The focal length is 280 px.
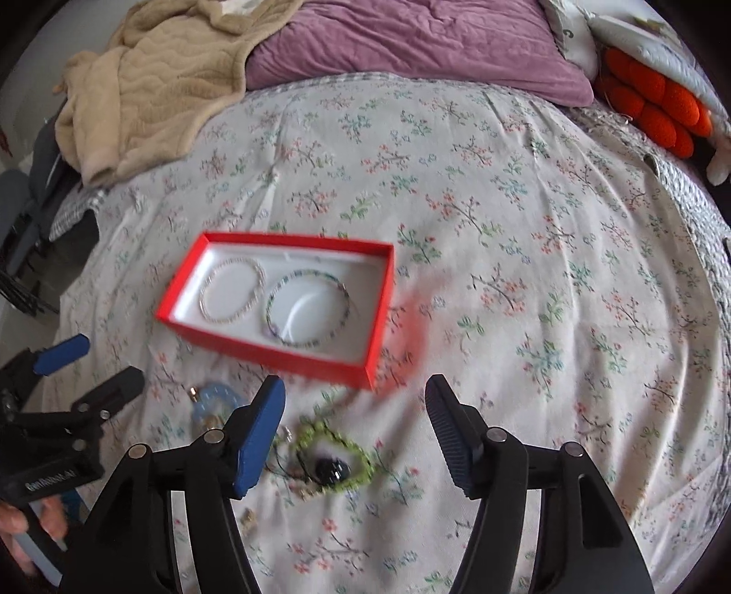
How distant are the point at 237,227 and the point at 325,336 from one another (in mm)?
196

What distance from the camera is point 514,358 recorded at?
0.642ft

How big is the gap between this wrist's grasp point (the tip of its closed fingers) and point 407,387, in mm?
79

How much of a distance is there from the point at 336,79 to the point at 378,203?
0.339 m

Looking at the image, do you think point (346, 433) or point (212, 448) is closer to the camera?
point (212, 448)

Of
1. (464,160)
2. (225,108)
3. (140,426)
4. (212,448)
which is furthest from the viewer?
(225,108)

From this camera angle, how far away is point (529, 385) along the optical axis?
18.4 cm

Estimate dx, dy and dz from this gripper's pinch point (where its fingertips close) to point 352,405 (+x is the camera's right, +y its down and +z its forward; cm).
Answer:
(-0.5, 3.5, 7.2)

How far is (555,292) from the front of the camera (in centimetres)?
21.3

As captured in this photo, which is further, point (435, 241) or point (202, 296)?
point (435, 241)

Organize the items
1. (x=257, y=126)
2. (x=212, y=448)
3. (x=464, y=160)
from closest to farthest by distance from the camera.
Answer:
(x=212, y=448) → (x=464, y=160) → (x=257, y=126)

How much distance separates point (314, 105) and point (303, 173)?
0.472 ft

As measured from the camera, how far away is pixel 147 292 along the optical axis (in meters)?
0.275

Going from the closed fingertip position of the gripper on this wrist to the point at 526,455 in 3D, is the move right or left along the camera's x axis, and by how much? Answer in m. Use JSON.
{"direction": "right", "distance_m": 0.046}

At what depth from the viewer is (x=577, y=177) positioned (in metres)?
0.262

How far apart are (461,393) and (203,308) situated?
21.8 centimetres

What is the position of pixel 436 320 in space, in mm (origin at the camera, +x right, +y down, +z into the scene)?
(63, 9, 220)

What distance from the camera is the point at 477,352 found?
0.658 ft

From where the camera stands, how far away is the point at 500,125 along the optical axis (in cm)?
29.6

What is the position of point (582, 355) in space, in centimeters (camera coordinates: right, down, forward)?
(19.5, 4.0, 18.4)

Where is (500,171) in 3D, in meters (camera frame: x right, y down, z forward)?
(0.174, -0.169, 0.283)

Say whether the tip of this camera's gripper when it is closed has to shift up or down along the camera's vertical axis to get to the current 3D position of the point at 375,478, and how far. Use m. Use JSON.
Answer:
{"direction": "down", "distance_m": 0.084}

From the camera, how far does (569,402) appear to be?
170 millimetres

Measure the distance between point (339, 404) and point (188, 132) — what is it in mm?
527

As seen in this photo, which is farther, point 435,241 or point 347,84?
point 347,84

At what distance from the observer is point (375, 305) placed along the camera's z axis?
0.194 m

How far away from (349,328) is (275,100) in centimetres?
44.7
